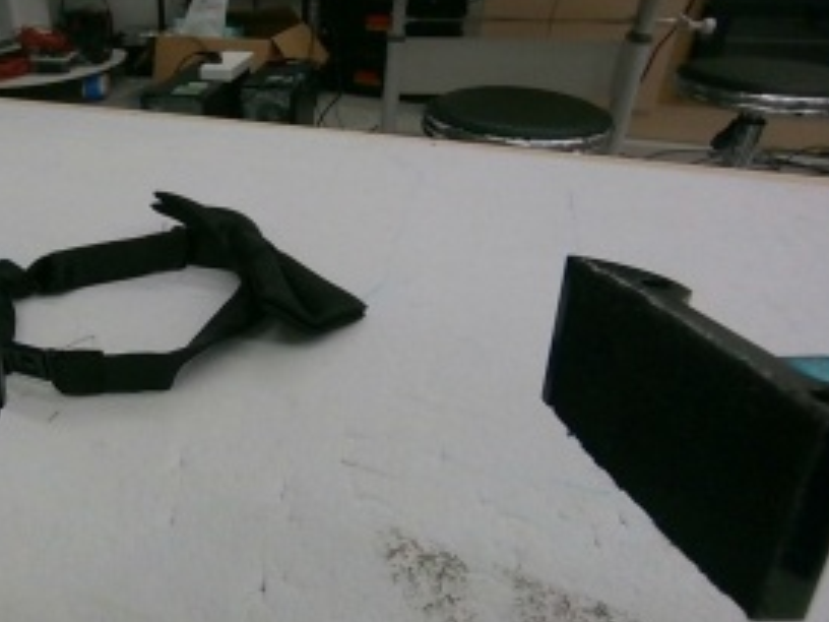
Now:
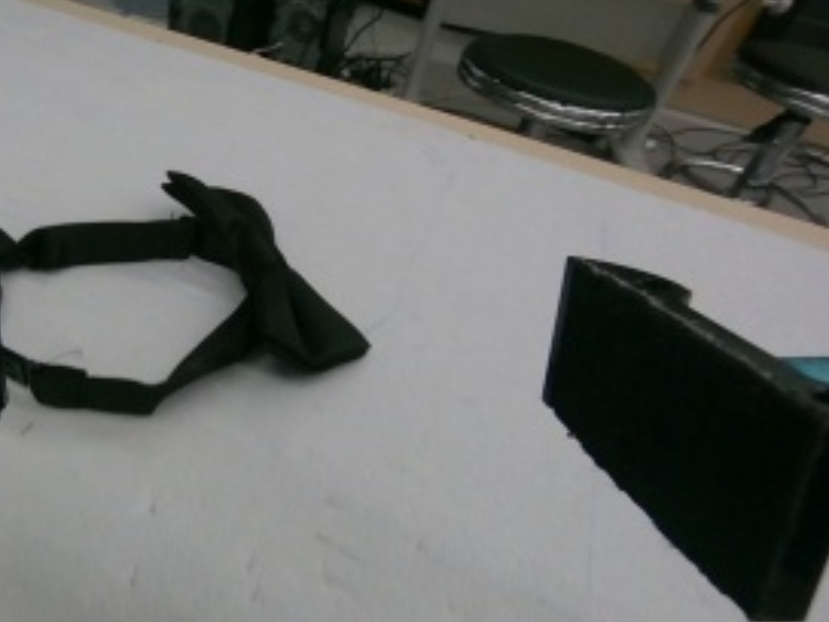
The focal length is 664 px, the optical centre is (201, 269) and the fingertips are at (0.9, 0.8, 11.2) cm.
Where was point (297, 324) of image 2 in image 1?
[294, 294]
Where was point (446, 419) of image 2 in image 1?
[450, 355]
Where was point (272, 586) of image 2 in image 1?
[307, 507]
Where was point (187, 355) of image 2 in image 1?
[197, 333]
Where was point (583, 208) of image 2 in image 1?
[549, 183]
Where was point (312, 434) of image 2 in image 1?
[324, 384]
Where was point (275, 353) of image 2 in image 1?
[278, 318]
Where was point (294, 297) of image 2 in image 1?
[287, 273]
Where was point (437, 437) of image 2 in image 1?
[444, 370]
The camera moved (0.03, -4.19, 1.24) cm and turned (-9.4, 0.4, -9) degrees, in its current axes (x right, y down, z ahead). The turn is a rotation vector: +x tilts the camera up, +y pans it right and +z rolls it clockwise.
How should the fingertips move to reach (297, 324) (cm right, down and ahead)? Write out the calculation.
Match in image 1: (294, 294)
Lens distortion: small
With the camera's turn undone = (294, 294) rotated by (9.4, -0.4, 9) degrees = (293, 199)
Disparity in y = 199 - 324 = -125 px
Pixels from centre = 199 - 269 = -70 px
Depth = (focal length * move down - pixels from centre * move ahead) / disparity = (664 * (-4.19) - (-70) * 1.24) / (-125) = (-2782.16 - (-86.8)) / (-125) = -2695.36 / (-125) = 21.6 cm
Right of the camera = (x - centre x) * depth / focal length = (297 - 201) * 21.6 / 664 = 3.1 cm
Down from the camera = (y - centre y) * depth / focal length = (324 - 269) * 21.6 / 664 = 1.8 cm
Offset = (right, down, depth) - fingertips = (3.1, 1.8, 21.6) - (0.9, 0.8, 11.2) = (2.2, 1.0, 10.4) cm
Would the fingertips close on that exact spot? no
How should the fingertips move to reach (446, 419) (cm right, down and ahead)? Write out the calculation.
Match in image 1: (450, 355)
Lens distortion: small
With the camera's turn undone = (450, 355) rotated by (9.4, -0.4, 9) degrees = (434, 283)
Disparity in y = 283 - 419 = -136 px
Pixels from centre = 283 - 269 = 14 px
Depth = (focal length * move down - pixels from centre * move ahead) / disparity = (664 * (-4.19) - 14 * 1.24) / (-136) = (-2782.16 - 17.36) / (-136) = -2799.52 / (-136) = 20.6 cm
Right of the camera = (x - centre x) * depth / focal length = (446 - 201) * 20.6 / 664 = 7.6 cm
Down from the camera = (y - centre y) * depth / focal length = (419 - 269) * 20.6 / 664 = 4.7 cm
Offset = (right, down, depth) - fingertips = (7.6, 4.7, 20.6) - (0.9, 0.8, 11.2) = (6.7, 3.9, 9.4) cm
Would the fingertips close on that exact spot? no
